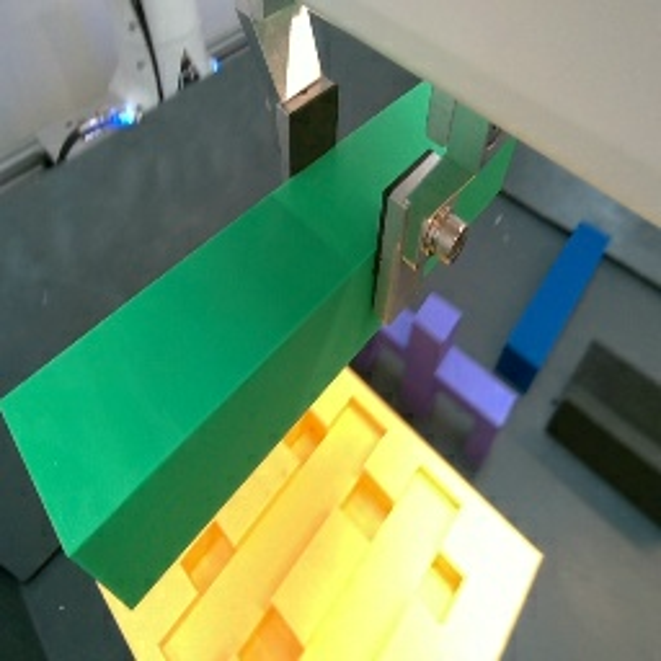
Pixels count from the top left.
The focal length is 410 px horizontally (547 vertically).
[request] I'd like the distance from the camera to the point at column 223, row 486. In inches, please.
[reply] 4.4 inches
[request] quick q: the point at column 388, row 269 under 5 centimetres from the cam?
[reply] nope
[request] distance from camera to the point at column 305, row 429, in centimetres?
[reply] 36.9 centimetres
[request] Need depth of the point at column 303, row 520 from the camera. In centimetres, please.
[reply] 31.9 centimetres
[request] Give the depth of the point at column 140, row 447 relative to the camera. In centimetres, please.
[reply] 8.8 centimetres
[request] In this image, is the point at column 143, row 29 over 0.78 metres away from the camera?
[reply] nope
